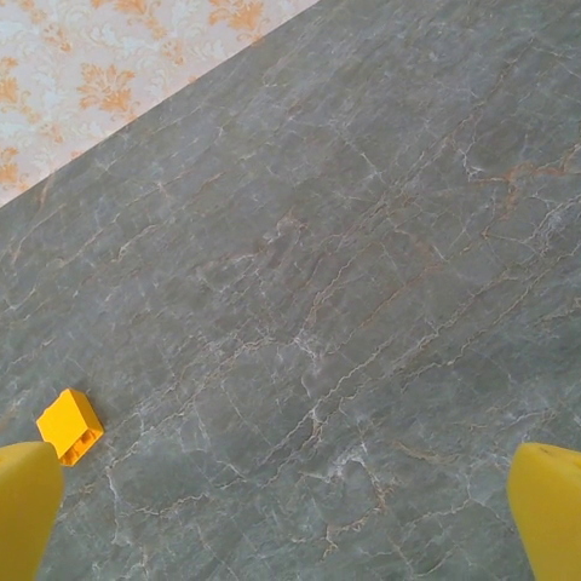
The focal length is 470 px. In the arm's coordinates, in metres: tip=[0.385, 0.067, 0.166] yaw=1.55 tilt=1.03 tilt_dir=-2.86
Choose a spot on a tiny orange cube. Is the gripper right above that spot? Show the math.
Tiny orange cube: at (69, 424)
Spot straight below the gripper: (431, 510)
Error right in the image ≈ -0.217 m
Error up in the image ≈ 0.055 m
Image right, in the arm's axes = (cos(yaw), sin(yaw)) = (cos(1.55), sin(1.55)) = (0.021, 1.000)
Image up, in the arm's axes = (-sin(yaw), cos(yaw)) = (-1.000, 0.021)
Move = error right * image right + error up * image up = -0.217 * (0.021, 1.000) + 0.055 * (-1.000, 0.021) = (-0.060, -0.216) m
New position = tip + move = (0.385, 0.067) + (-0.060, -0.216) = (0.325, -0.149) m
Length of the move = sqrt((-0.060)^2 + (-0.216)^2) = 0.224 m
Lined up (within 0.02 m)? 0.224 >= 0.02, so no
